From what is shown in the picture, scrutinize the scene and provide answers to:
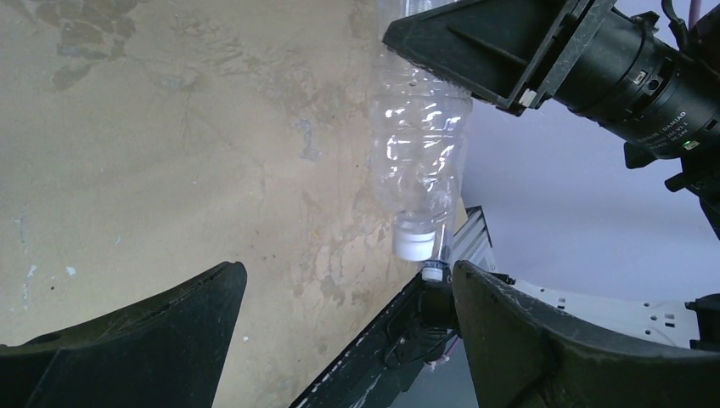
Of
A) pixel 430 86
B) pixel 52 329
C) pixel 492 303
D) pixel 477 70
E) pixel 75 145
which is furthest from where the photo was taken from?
pixel 75 145

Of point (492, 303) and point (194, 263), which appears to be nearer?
point (492, 303)

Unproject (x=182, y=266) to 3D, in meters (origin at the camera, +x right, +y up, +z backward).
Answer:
(-0.169, -0.054, -0.335)

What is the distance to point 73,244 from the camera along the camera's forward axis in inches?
10.91

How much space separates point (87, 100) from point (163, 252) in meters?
0.14

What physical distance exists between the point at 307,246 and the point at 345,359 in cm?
15.5

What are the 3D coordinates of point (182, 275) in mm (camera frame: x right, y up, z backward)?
(-167, -62, -334)

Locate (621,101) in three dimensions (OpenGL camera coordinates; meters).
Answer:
(0.152, 0.063, -0.215)

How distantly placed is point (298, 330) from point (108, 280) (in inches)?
7.95

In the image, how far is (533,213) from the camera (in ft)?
2.43

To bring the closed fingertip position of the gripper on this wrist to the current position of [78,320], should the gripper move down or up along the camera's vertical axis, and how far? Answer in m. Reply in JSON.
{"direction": "down", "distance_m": 0.062}

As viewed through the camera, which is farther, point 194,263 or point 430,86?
point 194,263

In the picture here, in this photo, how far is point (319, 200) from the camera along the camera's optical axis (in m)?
0.47

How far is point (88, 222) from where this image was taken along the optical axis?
286mm

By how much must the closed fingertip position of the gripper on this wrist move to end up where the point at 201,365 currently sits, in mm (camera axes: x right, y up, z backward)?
(-42, -23, 39)

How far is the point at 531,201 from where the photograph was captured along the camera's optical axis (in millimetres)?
731

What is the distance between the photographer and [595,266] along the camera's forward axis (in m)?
0.71

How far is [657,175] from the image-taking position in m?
0.59

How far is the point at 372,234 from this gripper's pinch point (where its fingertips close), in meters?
0.39

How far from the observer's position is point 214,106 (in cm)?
37.5

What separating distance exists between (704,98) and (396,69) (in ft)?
0.58

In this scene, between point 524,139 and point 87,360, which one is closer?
point 87,360

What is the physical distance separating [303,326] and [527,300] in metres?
0.37

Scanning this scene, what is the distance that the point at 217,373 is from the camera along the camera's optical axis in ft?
0.40

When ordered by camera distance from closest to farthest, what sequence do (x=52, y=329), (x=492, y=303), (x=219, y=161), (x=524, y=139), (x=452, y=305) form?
(x=492, y=303) < (x=52, y=329) < (x=219, y=161) < (x=452, y=305) < (x=524, y=139)

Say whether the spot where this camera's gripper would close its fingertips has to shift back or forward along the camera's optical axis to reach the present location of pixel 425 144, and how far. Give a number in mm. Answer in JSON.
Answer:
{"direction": "forward", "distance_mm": 90}

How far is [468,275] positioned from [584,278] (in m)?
0.74
